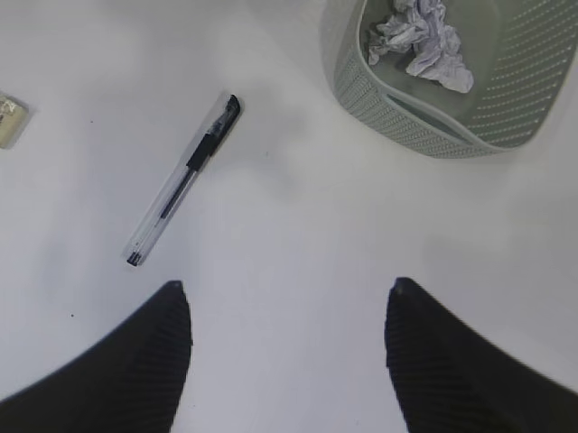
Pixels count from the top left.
Horizontally, the eraser located at (10, 120) is offset from the gripper to the left.
The approach depth from the fingertips to the eraser located at (10, 120) is about 21.1 centimetres.
